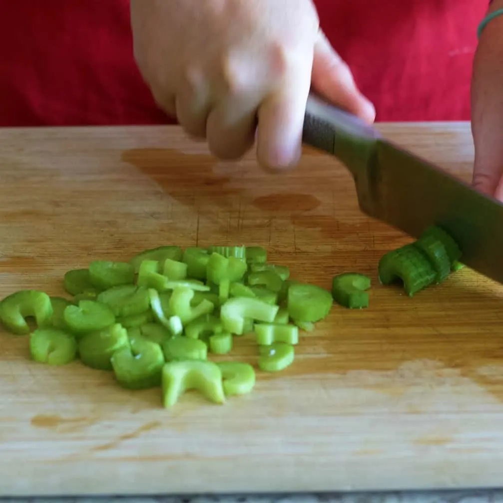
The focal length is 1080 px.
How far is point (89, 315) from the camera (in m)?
0.50
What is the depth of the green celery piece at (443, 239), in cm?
53.9
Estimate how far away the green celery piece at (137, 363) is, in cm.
48.2
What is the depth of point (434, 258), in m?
0.54
